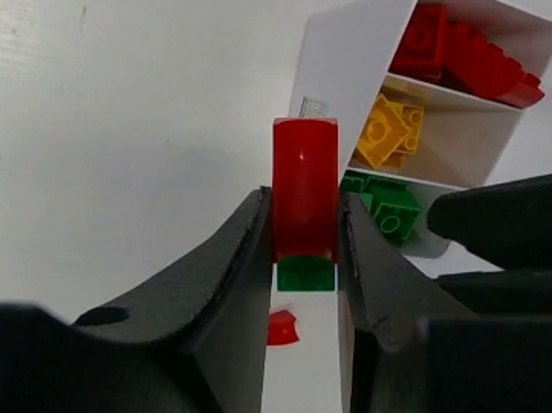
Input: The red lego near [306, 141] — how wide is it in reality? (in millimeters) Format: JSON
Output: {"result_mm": 15}
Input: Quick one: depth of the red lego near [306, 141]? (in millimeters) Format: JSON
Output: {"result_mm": 144}
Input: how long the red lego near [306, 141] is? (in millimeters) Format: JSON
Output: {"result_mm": 32}
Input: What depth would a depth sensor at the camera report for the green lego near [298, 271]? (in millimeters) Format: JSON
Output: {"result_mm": 142}
